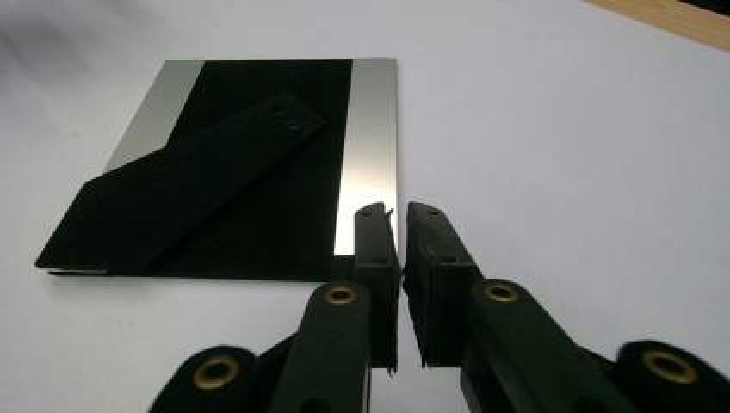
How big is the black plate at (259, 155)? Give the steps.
True span ≈ 13.8 cm
Edges: (65, 270), (277, 95)
Span in pixels = √((277 − 65)² + (270 − 95)²) = 275 px
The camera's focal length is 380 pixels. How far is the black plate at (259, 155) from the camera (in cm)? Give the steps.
Depth = focal length × true span ÷ span in pixels = 380 × 13.8 ÷ 275 = 19.1 cm
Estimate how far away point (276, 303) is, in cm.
16.0
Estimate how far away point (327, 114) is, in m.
0.221
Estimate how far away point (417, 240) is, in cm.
8.8
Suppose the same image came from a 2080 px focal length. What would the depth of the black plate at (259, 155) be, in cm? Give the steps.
Depth = focal length × true span ÷ span in pixels = 2080 × 13.8 ÷ 275 = 104.4 cm
